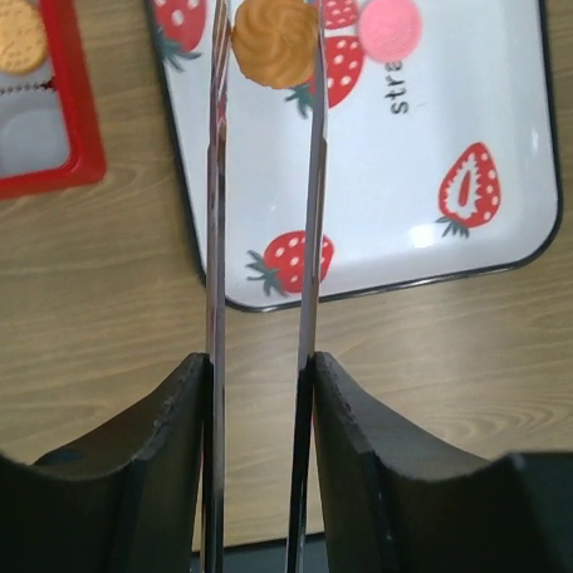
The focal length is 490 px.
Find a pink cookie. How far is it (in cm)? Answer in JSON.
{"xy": [391, 24], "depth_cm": 33.7}
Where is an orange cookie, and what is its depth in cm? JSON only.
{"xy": [8, 24], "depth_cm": 32.0}
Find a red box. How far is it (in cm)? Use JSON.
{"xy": [83, 169], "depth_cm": 30.5}
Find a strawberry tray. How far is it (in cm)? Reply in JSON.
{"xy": [444, 177], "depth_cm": 35.5}
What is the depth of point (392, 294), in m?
0.370
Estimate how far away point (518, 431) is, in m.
0.388
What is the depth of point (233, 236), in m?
0.355
